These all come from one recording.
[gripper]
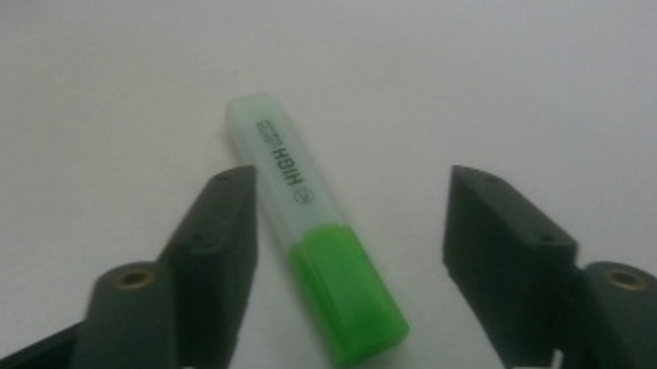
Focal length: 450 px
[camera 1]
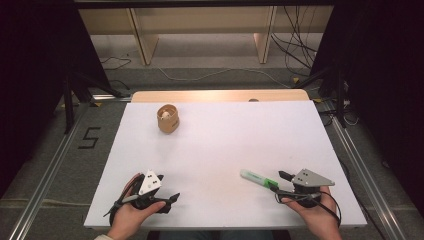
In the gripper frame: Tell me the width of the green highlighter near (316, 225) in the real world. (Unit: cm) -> Maybe 2.5 centimetres.
